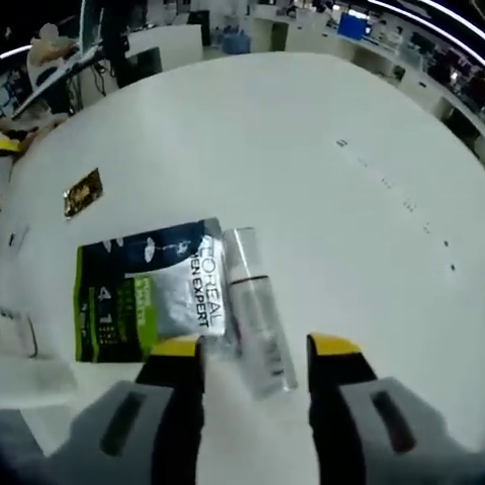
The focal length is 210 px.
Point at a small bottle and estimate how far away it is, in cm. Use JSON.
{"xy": [265, 358], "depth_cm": 11.5}
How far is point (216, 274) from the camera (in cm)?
16.5
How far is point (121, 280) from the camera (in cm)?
15.3
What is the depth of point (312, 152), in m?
0.240
